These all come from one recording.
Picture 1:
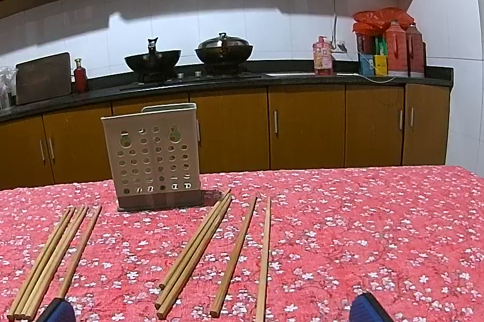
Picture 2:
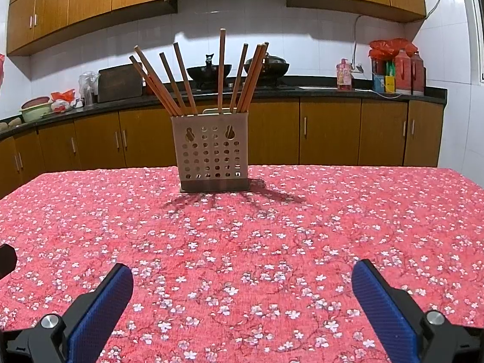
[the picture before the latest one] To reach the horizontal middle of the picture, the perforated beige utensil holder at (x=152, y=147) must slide right.
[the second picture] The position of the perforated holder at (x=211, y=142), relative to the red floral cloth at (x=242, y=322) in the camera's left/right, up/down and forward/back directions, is 5.4 cm left, 19.9 cm up and 23.5 cm forward.
